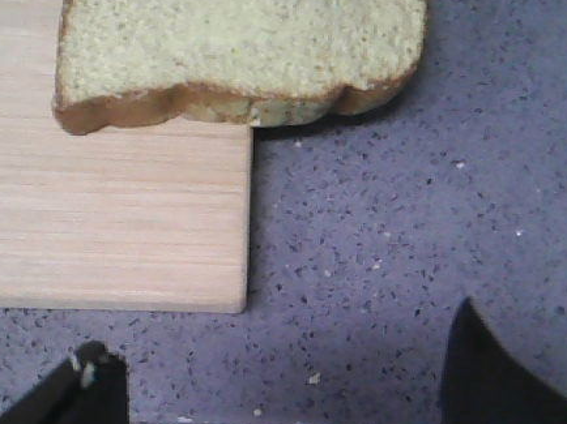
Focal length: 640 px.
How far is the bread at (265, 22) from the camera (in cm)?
24.3
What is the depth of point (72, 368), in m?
0.100
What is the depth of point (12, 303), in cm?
22.4
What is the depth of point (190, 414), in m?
0.220
